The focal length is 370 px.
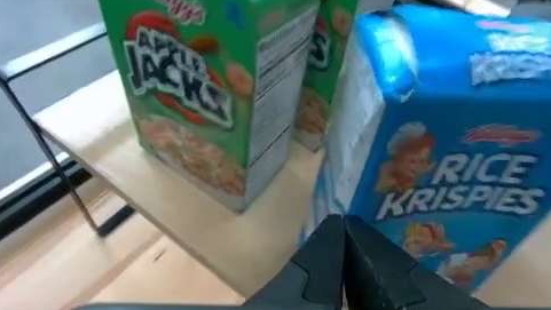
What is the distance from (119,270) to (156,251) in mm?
32

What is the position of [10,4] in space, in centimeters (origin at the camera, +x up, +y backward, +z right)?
(73.1, -194.5, -127.4)

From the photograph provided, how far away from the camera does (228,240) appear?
0.189m

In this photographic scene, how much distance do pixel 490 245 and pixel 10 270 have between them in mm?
352

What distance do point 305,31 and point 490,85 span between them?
0.252 ft

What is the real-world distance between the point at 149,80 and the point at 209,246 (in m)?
0.083

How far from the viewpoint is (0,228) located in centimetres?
32.9

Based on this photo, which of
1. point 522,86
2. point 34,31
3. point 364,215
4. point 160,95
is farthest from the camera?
point 34,31

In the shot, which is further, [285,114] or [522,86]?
[285,114]

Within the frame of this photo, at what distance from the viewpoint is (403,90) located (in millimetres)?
80

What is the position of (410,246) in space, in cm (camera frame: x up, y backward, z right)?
(-3.1, -11.9, 4.5)

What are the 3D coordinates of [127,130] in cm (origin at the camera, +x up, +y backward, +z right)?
(1.4, -22.6, -8.5)

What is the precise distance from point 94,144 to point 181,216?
68 millimetres

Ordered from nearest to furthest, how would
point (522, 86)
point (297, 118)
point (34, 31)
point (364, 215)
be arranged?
1. point (522, 86)
2. point (364, 215)
3. point (297, 118)
4. point (34, 31)

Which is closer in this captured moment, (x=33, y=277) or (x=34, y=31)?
(x=33, y=277)

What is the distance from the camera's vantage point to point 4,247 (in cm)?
32.6

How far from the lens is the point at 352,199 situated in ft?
0.339

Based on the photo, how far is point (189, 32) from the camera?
0.424 feet

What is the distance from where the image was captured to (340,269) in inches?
2.75

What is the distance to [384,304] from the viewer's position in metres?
0.063

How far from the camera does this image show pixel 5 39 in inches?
70.42

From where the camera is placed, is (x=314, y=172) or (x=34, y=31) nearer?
(x=314, y=172)

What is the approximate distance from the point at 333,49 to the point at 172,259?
0.803 ft
